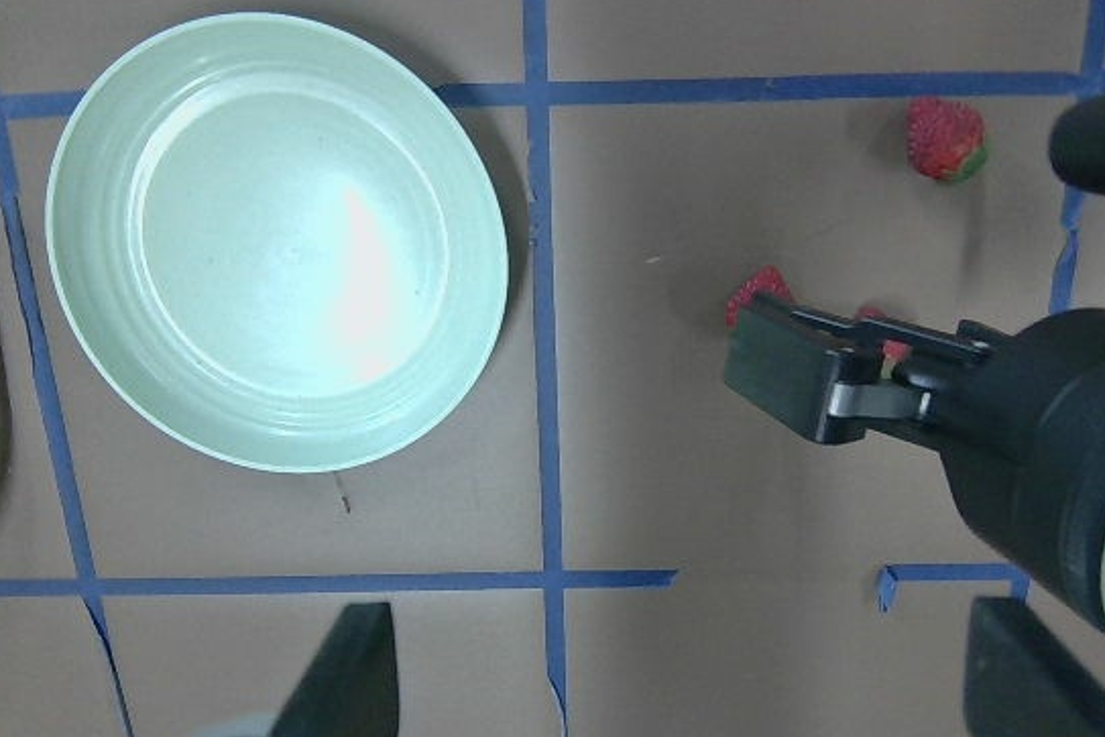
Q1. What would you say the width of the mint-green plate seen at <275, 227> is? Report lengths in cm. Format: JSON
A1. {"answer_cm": 19}

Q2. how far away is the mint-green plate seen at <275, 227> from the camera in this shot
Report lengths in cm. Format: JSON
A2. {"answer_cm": 42}

